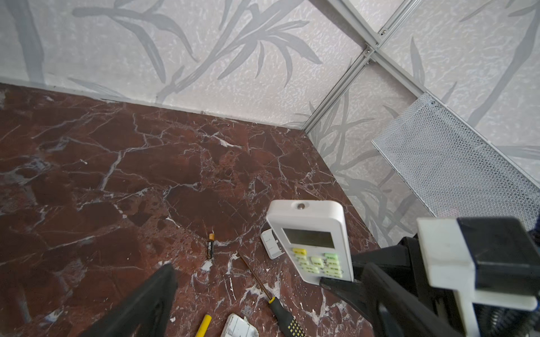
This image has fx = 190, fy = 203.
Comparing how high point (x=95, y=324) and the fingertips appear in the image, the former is lower.
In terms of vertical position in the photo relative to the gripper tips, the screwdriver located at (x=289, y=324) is further down.
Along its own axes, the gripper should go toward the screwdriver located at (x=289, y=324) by 3.6 centimetres right and 26.8 centimetres down.
